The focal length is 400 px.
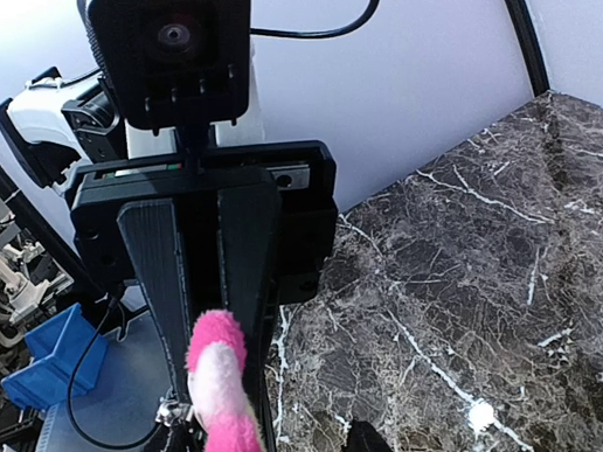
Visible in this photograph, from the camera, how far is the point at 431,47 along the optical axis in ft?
2.17

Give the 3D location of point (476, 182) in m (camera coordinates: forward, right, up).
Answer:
(0.591, 0.276, 0.069)

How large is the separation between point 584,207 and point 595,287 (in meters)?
0.13

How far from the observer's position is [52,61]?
538 mm

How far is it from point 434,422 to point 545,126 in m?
0.53

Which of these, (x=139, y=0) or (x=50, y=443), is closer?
(x=139, y=0)

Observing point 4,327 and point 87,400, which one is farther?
point 4,327

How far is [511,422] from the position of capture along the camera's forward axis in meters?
0.30

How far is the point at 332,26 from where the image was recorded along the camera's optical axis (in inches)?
24.16

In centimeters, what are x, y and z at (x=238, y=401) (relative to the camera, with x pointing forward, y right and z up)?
(6.9, -1.1, -3.3)

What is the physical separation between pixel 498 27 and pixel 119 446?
994 millimetres

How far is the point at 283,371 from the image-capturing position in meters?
0.49

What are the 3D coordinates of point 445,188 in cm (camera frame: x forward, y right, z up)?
(61.9, 23.4, 6.1)

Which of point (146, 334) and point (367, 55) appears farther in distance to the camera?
point (146, 334)

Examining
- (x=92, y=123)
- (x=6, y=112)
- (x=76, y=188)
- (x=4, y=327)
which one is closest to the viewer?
(x=76, y=188)

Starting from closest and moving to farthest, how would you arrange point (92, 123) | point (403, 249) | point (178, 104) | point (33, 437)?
point (178, 104) → point (92, 123) → point (403, 249) → point (33, 437)

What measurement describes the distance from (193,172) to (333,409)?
360 mm

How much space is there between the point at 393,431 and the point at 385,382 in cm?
6.1

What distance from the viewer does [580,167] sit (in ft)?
1.60

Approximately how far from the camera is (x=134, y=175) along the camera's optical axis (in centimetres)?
13.1

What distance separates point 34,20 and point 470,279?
762mm

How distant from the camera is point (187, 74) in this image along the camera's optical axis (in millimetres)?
92

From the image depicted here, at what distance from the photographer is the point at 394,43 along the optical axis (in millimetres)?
646
